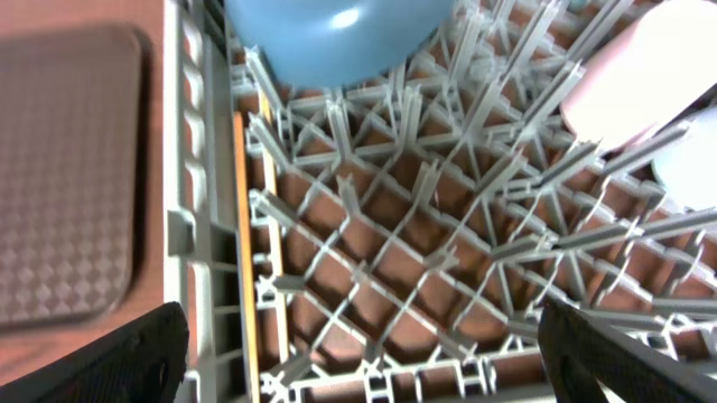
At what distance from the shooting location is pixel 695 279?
0.277 metres

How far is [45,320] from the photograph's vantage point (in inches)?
12.13

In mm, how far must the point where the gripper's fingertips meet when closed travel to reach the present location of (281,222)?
193

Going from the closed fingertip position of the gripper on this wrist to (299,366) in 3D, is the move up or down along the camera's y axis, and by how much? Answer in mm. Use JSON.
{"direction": "down", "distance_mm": 76}

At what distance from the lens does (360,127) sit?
32.6 centimetres

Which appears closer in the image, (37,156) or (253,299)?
(253,299)

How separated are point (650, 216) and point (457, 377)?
0.653 feet

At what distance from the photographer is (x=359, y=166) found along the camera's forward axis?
32.3 centimetres

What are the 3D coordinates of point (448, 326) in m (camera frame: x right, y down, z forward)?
(0.074, 0.100, 0.286)

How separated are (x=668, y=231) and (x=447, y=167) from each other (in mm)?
155

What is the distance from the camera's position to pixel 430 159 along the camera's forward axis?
12.16 inches

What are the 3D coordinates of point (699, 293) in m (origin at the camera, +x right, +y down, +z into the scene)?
(0.262, 0.072, 0.274)

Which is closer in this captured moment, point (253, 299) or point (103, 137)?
point (253, 299)

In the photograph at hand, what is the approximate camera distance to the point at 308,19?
0.241 metres

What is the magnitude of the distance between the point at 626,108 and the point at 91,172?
0.447 m

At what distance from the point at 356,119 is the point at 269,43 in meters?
0.101

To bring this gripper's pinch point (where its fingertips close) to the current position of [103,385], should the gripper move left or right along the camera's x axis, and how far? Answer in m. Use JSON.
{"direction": "left", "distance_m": 0.049}

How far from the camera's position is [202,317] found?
23.9 cm

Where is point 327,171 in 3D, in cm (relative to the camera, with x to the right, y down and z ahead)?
(-2.3, -2.3, 30.5)

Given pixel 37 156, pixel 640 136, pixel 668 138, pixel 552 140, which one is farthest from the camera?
pixel 37 156

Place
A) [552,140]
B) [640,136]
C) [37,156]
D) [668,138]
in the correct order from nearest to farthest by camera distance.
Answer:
[668,138], [640,136], [552,140], [37,156]

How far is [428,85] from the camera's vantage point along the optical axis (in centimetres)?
32.6

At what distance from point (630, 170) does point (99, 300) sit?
45.9 centimetres

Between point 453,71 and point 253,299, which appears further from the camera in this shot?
point 453,71

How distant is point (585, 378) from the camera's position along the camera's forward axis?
76 mm

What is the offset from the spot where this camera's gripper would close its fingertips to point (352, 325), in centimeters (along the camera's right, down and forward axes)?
(-0.2, 6.3, 19.0)

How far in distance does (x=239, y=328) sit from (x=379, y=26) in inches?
9.68
